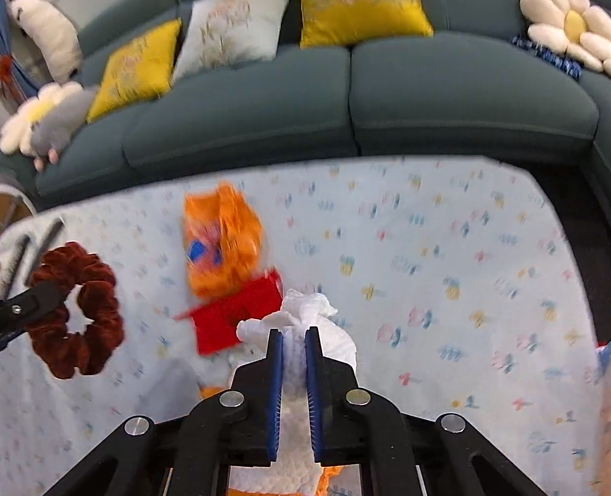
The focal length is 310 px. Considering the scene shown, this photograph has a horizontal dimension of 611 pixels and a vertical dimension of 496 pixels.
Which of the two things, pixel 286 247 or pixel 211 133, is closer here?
pixel 286 247

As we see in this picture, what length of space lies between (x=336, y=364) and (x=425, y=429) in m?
0.037

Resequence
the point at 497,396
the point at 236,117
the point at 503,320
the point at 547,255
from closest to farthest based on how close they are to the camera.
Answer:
the point at 497,396 < the point at 503,320 < the point at 547,255 < the point at 236,117

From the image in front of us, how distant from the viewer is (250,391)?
8.3 cm

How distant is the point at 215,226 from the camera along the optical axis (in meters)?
0.335

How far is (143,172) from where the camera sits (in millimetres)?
844

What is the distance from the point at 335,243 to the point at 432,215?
0.338 ft

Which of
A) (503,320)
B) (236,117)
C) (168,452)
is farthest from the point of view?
(236,117)

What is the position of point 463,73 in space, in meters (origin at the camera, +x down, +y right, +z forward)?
(-0.415, 0.374, 0.571)

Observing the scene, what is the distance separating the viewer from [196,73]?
880 mm

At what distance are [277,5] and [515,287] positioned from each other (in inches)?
42.65

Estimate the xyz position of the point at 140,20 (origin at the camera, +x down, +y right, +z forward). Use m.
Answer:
(-1.096, -0.759, 0.993)

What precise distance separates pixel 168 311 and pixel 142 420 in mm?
247

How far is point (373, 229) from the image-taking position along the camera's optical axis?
29.6 centimetres

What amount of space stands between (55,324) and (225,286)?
0.528 ft

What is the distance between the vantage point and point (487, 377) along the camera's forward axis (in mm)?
186

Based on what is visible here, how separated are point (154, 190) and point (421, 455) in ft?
1.586

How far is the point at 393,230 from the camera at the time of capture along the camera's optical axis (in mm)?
289

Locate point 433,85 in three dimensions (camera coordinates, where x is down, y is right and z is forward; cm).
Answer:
(-36.7, 28.9, 57.9)

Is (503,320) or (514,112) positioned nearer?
(503,320)

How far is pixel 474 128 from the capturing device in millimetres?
588

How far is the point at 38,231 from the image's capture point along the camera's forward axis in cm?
49.4

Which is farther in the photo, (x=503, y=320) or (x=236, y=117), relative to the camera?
(x=236, y=117)
